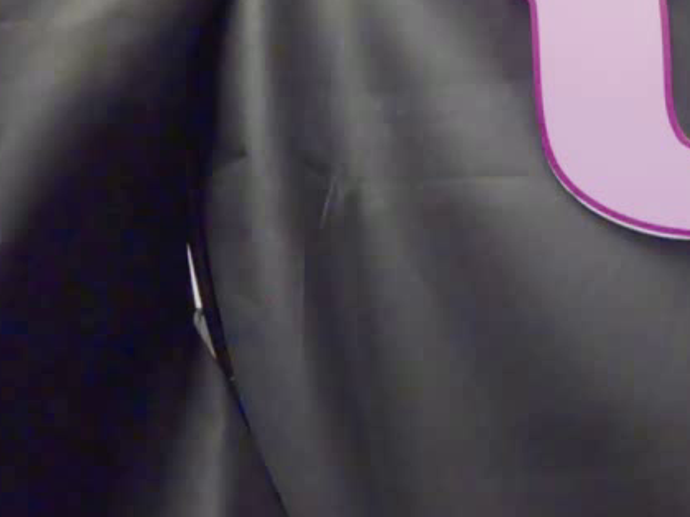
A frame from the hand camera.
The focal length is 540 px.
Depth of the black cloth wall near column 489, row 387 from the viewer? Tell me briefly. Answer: Estimated at 342 mm.
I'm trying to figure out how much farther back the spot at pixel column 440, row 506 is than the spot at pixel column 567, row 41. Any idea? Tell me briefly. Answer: About 58 mm further away.
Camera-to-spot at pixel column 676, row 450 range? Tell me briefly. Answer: 285 mm from the camera.
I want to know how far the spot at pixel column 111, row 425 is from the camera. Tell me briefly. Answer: Roughly 344 mm from the viewpoint.
